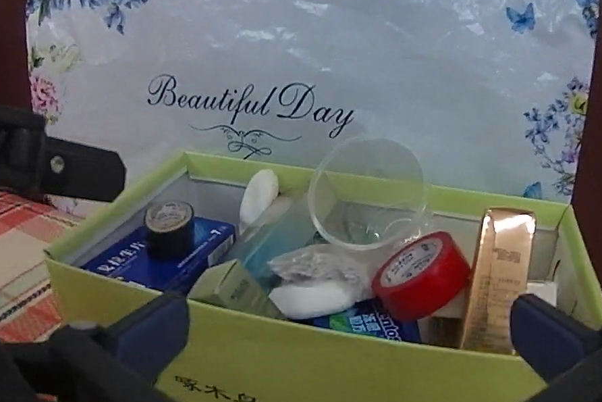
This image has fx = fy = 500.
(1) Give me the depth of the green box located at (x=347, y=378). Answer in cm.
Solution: 19.7 centimetres
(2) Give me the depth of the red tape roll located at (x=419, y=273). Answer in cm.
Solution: 22.5 centimetres
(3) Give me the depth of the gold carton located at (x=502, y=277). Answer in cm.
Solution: 20.3 centimetres
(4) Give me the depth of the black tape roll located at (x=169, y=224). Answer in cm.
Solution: 27.3 centimetres
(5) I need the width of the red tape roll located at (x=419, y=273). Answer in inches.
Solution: 1.8 inches
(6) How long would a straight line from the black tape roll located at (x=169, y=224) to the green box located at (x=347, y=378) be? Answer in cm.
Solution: 13.9 centimetres
